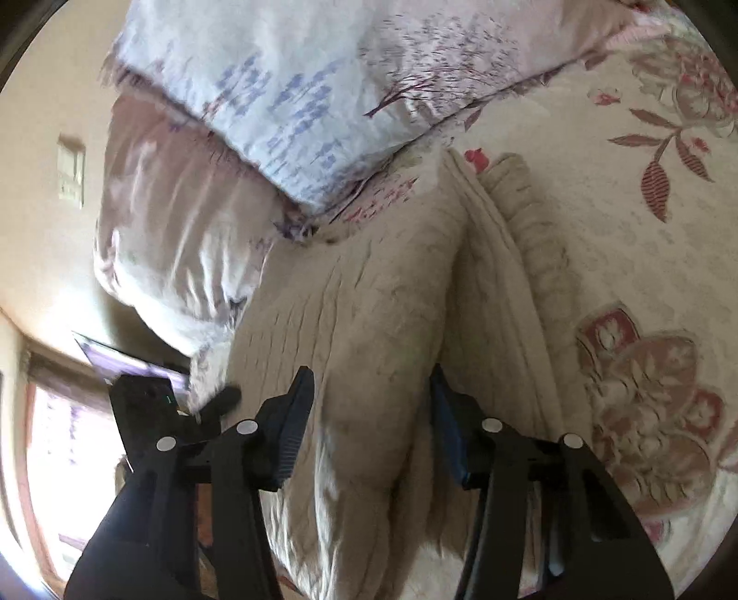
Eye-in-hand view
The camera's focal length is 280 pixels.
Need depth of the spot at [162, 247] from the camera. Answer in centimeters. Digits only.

29.6

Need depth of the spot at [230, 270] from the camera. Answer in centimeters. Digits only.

32.3

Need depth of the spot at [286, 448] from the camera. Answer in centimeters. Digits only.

7.9

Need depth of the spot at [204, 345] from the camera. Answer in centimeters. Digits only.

53.6

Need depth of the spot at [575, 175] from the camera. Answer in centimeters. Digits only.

11.5

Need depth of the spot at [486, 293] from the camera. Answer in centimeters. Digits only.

11.6

